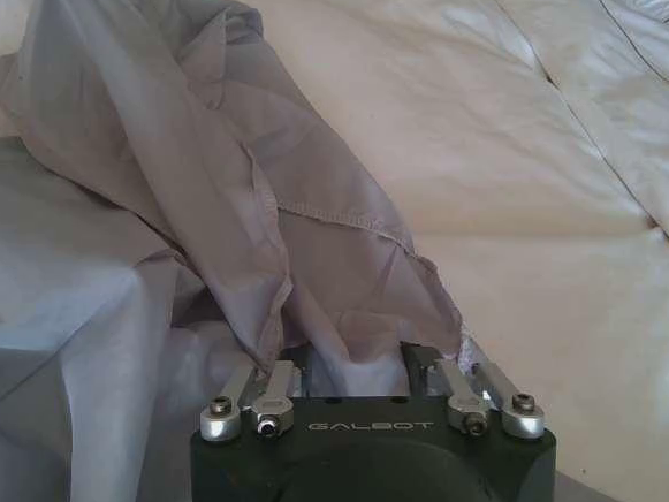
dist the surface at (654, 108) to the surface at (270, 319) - 61.0 cm
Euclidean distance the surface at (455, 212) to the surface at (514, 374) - 14.1 cm
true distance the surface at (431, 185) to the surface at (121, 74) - 25.3 cm
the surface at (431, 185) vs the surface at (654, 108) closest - the surface at (431, 185)
